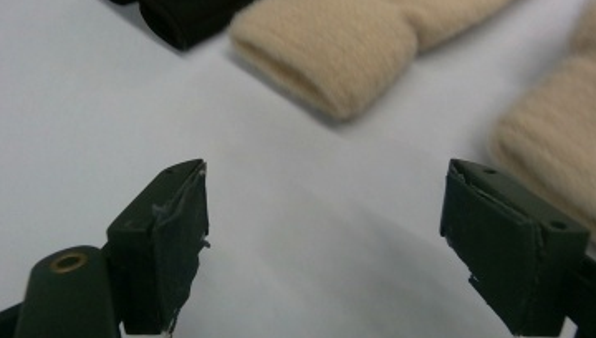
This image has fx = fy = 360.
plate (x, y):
Not in view.
cream cuffs (x, y):
[341, 42]
